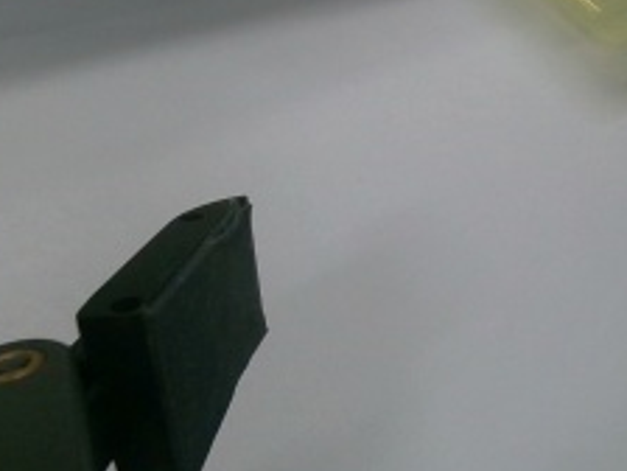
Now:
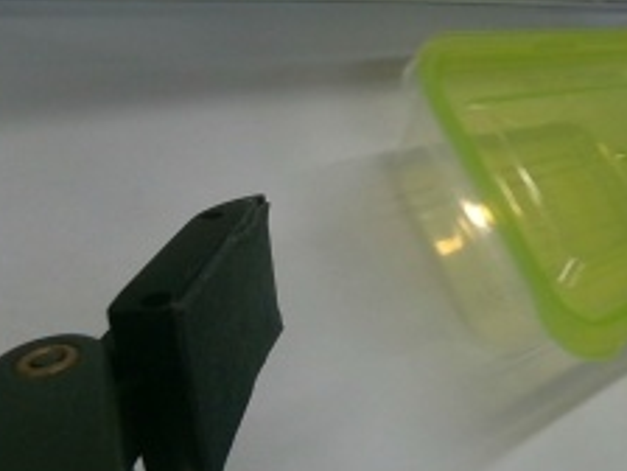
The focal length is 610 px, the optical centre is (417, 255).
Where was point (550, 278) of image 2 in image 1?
moved
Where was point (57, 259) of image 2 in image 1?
out of view
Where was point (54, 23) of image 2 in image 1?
out of view
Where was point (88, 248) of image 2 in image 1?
[22, 199]
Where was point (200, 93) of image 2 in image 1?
[117, 48]
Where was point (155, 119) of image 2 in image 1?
[75, 78]
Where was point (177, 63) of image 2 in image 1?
[92, 24]
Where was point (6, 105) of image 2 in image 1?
out of view
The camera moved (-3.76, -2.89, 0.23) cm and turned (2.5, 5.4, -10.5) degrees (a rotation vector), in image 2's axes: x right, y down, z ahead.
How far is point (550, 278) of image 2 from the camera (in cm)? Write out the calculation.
In image 1: it moved, so can't triangulate
Estimated depth ≈ 16.8 cm
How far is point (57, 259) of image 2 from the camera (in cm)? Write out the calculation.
In image 1: out of view, so can't triangulate
Estimated depth ≈ 15.8 cm
